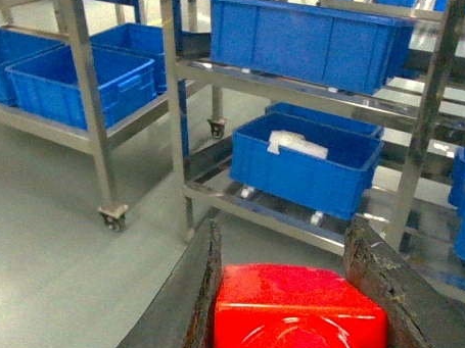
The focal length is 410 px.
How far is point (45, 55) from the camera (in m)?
1.593
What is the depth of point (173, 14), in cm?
105.1
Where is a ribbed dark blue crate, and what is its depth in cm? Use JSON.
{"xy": [320, 45], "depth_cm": 94.8}
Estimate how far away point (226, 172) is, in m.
1.537
